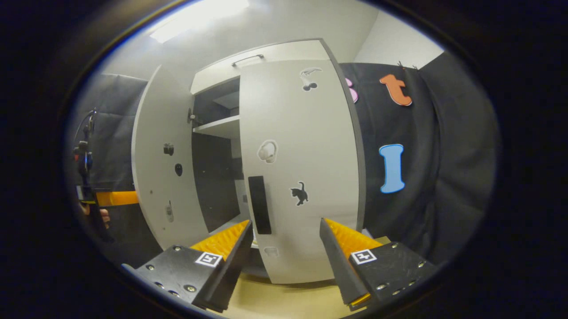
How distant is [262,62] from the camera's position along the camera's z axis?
0.329m

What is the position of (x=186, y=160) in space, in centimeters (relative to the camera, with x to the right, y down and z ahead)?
(-31.4, -0.8, 37.4)

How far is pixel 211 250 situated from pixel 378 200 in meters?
0.832

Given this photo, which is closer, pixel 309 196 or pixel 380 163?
pixel 309 196

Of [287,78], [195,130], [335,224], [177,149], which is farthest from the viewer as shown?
[195,130]

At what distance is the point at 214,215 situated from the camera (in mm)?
477

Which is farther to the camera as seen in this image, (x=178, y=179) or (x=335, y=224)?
(x=178, y=179)

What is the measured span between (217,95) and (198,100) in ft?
0.264

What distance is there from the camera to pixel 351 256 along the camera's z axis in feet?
0.225

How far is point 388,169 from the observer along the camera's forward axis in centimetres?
61.8

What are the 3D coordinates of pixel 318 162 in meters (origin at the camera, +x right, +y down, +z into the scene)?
(0.067, -0.001, 0.283)

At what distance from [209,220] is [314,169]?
444 millimetres

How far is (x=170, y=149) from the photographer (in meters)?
0.314

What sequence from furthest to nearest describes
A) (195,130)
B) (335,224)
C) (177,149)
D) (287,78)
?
1. (195,130)
2. (177,149)
3. (287,78)
4. (335,224)

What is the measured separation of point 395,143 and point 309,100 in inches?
24.47

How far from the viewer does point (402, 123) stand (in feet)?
1.826

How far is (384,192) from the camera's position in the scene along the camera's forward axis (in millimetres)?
633

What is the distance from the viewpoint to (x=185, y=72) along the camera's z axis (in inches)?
13.18

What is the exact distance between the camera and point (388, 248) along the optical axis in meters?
0.062

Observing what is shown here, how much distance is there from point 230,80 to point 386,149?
792 mm

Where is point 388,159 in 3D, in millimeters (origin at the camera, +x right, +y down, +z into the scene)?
(549, -19, 618)

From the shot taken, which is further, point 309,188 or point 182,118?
point 182,118

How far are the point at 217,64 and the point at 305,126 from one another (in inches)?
17.74
